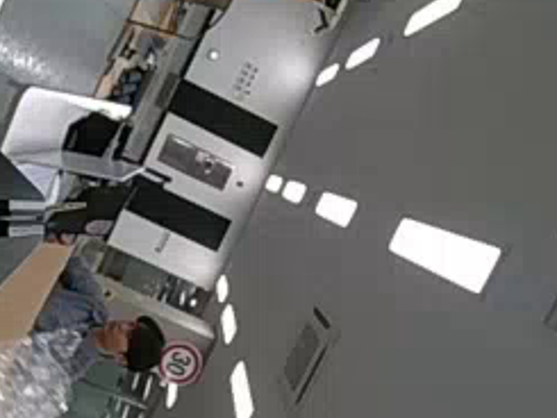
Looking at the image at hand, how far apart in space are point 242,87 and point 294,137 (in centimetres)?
143.8

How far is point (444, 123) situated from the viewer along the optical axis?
3.941 meters

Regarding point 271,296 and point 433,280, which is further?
point 271,296

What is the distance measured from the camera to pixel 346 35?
8863 mm

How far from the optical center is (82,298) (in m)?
1.976

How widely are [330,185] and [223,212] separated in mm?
4264

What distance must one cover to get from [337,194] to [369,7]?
13.539 ft

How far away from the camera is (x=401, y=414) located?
283.3 centimetres

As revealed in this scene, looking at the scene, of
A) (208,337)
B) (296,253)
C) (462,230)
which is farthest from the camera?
(208,337)

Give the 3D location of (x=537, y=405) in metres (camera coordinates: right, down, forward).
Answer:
(1.059, 0.810, 2.075)

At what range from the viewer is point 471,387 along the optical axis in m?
2.444

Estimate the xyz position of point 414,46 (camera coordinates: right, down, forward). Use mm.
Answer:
(1428, -1720, 5339)

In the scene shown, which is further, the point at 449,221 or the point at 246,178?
the point at 246,178

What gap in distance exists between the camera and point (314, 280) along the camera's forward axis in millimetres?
5030

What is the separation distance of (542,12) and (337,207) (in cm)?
261.4

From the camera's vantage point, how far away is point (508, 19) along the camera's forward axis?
376.5 centimetres

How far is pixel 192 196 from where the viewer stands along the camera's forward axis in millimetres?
9696

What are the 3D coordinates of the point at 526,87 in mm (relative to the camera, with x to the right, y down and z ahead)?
(1523, -752, 3160)

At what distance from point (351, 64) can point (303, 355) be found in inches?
188.57

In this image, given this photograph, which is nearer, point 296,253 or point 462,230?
point 462,230

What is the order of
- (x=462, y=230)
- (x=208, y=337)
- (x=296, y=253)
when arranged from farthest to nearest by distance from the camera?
1. (x=208, y=337)
2. (x=296, y=253)
3. (x=462, y=230)

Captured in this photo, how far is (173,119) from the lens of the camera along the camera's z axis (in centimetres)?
945.2

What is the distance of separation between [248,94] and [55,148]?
333.69 inches
